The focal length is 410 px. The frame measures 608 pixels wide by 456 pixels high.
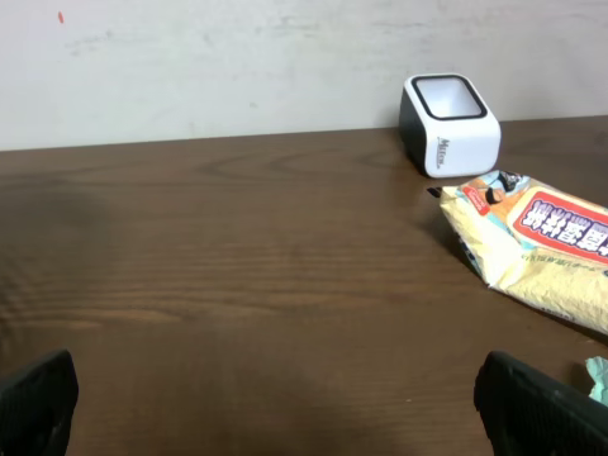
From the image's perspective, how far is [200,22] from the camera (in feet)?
1.64

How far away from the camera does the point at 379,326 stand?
1.013 ft

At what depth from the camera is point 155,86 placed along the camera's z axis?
20.87 inches

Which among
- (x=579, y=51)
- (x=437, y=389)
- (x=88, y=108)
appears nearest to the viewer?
(x=437, y=389)

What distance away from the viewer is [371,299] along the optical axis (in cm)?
33.2

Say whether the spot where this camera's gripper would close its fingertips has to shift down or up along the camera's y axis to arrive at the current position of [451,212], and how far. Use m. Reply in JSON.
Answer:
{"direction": "up", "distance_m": 0.047}

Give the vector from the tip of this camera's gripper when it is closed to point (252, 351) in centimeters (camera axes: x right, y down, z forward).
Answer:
(-2.8, 5.3, 19.1)

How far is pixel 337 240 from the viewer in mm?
393

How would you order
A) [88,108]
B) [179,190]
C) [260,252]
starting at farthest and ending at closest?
[88,108], [179,190], [260,252]

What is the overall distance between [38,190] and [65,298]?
0.20 meters

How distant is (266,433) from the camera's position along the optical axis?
0.782ft

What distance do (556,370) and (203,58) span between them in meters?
0.49

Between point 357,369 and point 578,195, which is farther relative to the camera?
point 578,195

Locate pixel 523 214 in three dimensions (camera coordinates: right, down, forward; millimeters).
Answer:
(190, -12, 370)

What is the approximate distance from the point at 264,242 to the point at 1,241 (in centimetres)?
25.7

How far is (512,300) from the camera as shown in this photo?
0.33m

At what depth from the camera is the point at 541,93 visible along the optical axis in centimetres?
63.1

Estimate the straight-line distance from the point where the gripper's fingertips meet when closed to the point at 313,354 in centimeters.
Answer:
19.9

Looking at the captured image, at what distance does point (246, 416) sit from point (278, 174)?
0.31 meters

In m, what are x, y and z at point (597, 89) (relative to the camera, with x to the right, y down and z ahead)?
(0.435, -0.207, 0.643)

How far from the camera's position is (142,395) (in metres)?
0.25

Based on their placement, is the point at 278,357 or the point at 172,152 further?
the point at 172,152

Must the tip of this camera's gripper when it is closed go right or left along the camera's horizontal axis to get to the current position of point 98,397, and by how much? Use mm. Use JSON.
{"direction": "left", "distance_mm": 123}

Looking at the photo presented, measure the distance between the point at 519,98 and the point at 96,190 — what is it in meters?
0.60

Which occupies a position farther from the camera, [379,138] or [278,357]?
[379,138]

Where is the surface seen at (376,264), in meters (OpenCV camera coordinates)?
(0.063, 0.032, 0.367)

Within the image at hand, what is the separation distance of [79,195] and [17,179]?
4.12 inches
